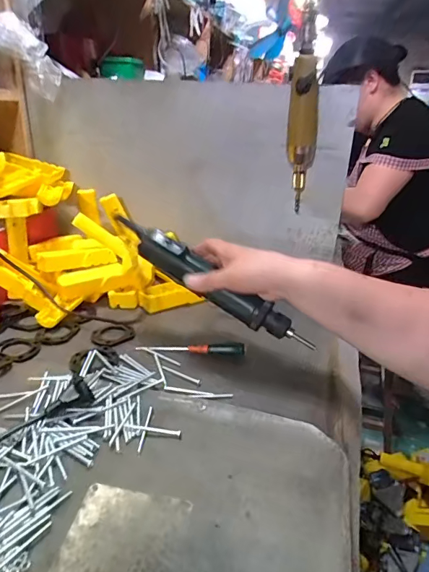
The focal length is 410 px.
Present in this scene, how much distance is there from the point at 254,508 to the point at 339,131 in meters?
0.514

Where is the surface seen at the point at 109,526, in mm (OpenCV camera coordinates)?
(-80, 183, 316)

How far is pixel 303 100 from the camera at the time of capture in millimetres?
570

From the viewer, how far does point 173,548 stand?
301 millimetres

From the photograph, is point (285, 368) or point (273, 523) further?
point (285, 368)

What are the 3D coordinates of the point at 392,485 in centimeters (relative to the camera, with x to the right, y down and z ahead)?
(45.2, 50.8, 105.2)

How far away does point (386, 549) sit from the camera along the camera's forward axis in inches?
36.77

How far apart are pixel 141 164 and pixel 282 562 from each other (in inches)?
23.41

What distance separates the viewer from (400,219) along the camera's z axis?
1.248 meters

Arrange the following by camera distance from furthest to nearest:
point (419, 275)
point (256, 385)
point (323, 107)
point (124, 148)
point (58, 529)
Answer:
point (419, 275), point (124, 148), point (323, 107), point (256, 385), point (58, 529)

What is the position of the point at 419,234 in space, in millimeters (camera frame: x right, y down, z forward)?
(650, -163, 1310)

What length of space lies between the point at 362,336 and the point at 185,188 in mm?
403

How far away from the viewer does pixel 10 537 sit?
0.305 metres

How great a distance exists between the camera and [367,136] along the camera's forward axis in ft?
4.324

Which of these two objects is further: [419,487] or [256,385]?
[419,487]

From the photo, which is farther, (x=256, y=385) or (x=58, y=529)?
(x=256, y=385)

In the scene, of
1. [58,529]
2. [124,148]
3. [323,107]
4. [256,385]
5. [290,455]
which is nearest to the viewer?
[58,529]

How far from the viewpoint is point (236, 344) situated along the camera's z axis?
53.5cm

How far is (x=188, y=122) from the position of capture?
0.675 meters

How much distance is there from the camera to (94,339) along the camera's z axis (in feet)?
1.829

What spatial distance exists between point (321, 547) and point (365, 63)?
53.31 inches

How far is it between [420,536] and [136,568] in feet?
2.914

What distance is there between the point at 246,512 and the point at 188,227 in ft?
1.637
